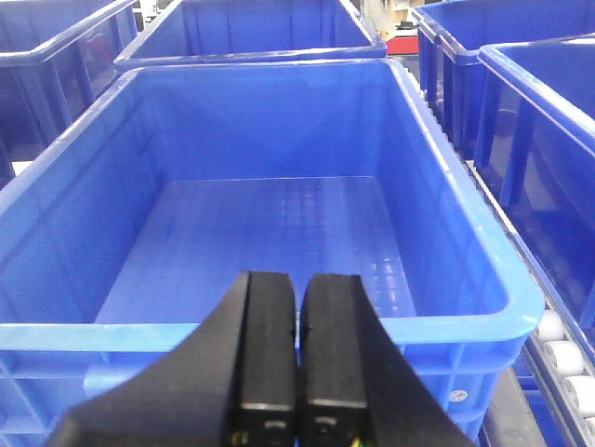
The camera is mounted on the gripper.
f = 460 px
Tell me the distance between the camera and the empty blue crate at column 271, row 242. (Unit: meters)
Answer:
0.510
Pixel column 271, row 216 is how far from the camera? (Unit: meters)
Answer:
0.551
Can you measure pixel column 461, row 323 to the empty blue crate at column 271, row 242? (Unit: meters)
Answer:
0.320
